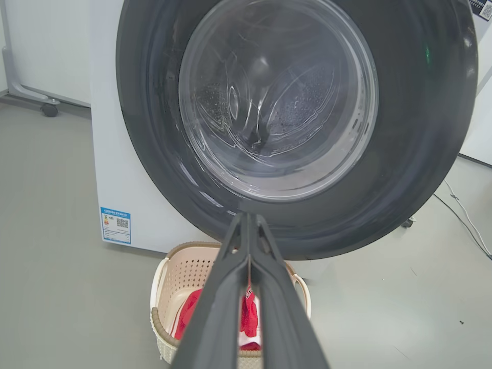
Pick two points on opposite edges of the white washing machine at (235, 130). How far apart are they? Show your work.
Actual size: about 57.2 cm
Endpoints: (93, 130), (466, 130)
Size in the image = 466 - 93 = 373 px
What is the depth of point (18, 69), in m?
0.99
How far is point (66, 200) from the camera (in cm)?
73.4
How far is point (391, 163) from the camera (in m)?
0.34
